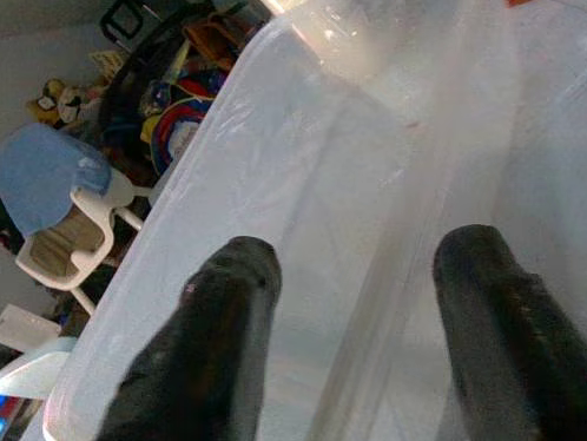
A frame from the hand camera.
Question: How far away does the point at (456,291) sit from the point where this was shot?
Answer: That's 0.088 metres.

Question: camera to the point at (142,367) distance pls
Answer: It's 0.068 metres away.

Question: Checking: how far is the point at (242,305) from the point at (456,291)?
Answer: About 0.040 metres apart.

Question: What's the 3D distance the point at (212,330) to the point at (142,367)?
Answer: approx 0.011 metres

